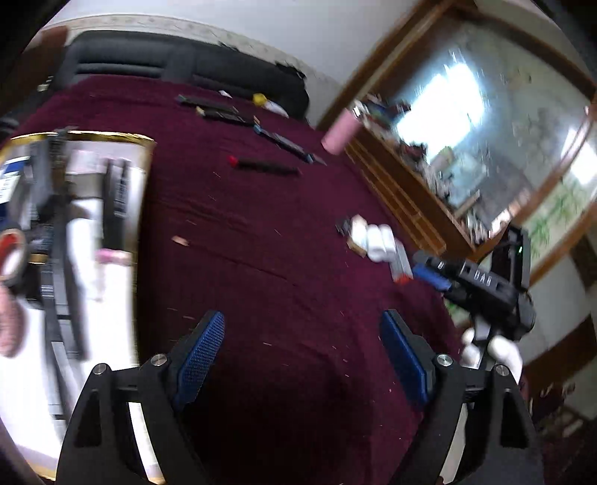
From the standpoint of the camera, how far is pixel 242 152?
37.7cm

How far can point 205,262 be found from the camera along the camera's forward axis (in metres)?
0.206

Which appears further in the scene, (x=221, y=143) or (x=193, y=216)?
(x=221, y=143)

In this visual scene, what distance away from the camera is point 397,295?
35.9 centimetres

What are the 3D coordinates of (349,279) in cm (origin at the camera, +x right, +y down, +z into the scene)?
(7.0, 3.7, 31.4)

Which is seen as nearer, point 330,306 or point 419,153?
point 330,306

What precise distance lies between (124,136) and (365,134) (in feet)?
4.541

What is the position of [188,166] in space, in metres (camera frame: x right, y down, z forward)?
(-0.154, -0.121, 0.277)

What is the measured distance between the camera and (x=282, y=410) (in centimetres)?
15.5

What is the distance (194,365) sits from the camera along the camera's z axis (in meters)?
0.074

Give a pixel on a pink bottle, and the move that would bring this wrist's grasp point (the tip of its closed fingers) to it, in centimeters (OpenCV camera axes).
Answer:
[341,133], offset (12.7, -39.3, 47.9)

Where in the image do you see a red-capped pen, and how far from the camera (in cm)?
[265,166], 36.3 cm

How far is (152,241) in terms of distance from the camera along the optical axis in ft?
0.601

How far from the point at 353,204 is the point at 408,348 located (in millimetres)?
444

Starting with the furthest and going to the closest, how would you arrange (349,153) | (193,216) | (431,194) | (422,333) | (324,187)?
(349,153) > (431,194) > (324,187) > (422,333) > (193,216)

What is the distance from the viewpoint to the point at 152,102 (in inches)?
12.80

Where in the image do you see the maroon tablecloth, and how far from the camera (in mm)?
[261,231], 276 mm

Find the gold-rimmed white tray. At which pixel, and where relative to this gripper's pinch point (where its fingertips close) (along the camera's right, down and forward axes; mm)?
[143, 179], offset (-155, -108, 51)

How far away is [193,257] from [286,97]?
62.52 inches

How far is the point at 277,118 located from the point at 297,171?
1.043 feet

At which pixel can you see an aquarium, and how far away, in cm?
[466, 141], 91.3 cm

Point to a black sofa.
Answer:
[179, 63]

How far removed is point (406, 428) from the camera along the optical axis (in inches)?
7.65
